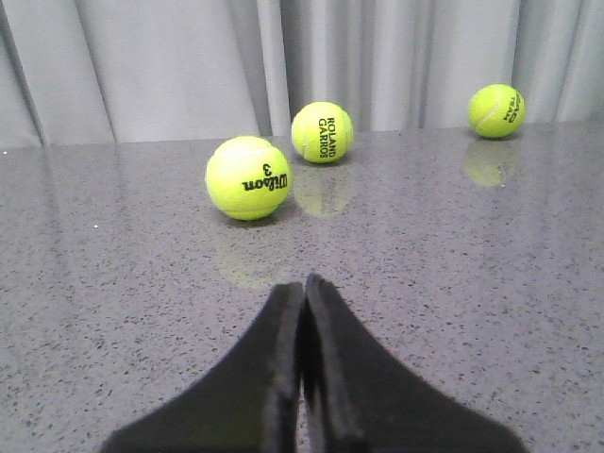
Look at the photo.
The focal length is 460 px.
**In the real world, how wide is the Wilson tennis ball?**
68 millimeters.

**What's the camera's distance to the Wilson tennis ball?**
346 millimeters.

